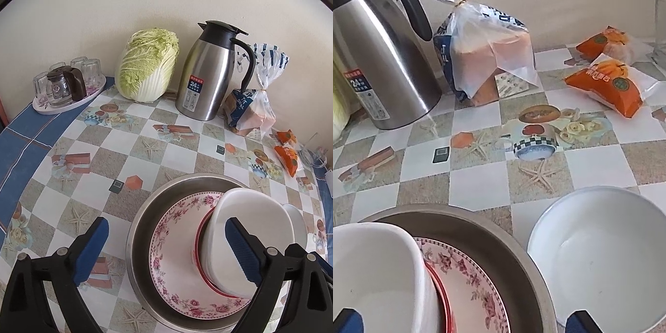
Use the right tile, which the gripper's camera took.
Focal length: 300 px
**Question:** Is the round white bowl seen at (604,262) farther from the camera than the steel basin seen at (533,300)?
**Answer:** Yes.

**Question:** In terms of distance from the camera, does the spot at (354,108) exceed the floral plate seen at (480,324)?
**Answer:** Yes.

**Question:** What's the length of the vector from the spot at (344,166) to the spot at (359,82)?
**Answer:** 0.131 m.

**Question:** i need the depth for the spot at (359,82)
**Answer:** 0.377 m.

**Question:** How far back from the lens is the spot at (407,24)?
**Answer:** 0.381 m.

